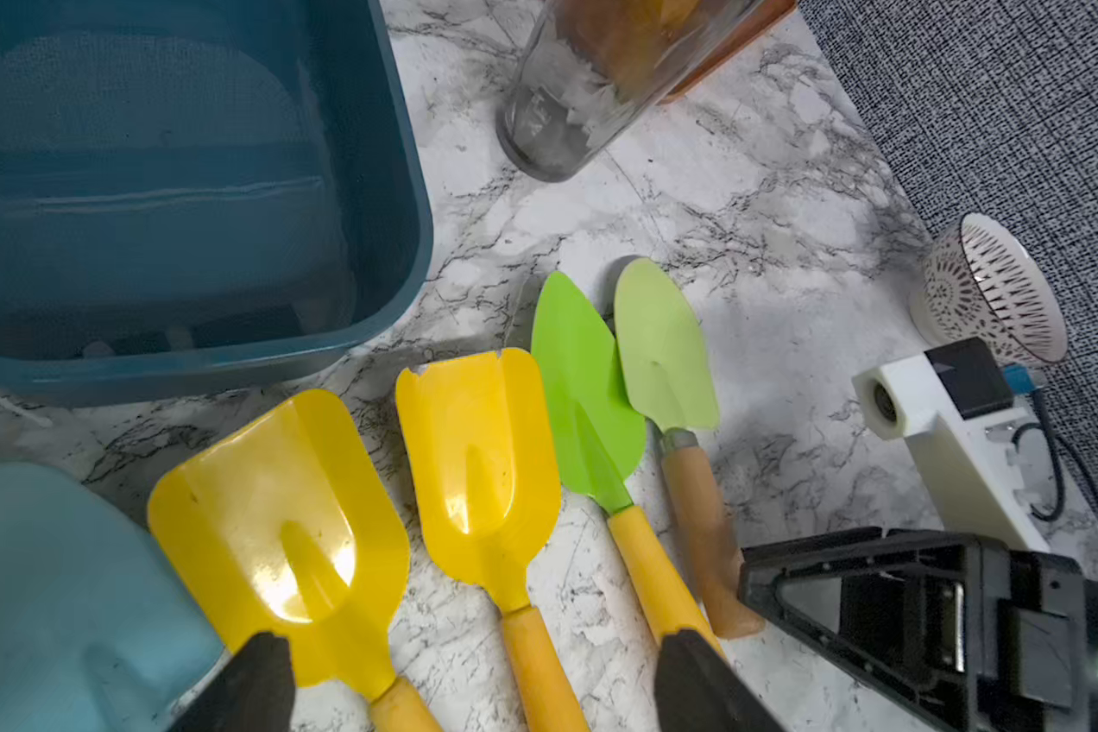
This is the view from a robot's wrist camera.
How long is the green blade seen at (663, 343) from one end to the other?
about 9.0 cm
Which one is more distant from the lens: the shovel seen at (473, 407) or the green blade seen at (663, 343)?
the green blade
